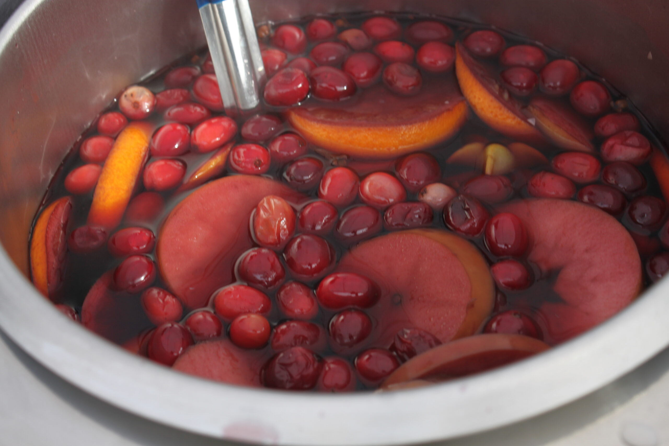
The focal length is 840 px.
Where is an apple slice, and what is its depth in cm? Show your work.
Location: (211, 234)
Opposite edges: (170, 289), (258, 176)
Size in pixels = √((258 - 170)² + (289 - 176)²) = 143 px
Actual size ≈ 5.0 cm
Distance = focal length · actual size / size in pixels = 840 · 5.0 / 143 = 29.4 cm
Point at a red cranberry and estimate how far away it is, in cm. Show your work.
Location: (293, 370)
Opposite edges: (264, 376), (322, 364)
Size in pixels = √((322 - 264)² + (376 - 364)²) = 59 px
Actual size ≈ 1.7 cm
Distance = focal length · actual size / size in pixels = 840 · 1.7 / 59 = 24.2 cm
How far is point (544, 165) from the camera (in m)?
0.316
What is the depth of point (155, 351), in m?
0.260
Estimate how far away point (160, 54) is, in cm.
36.9
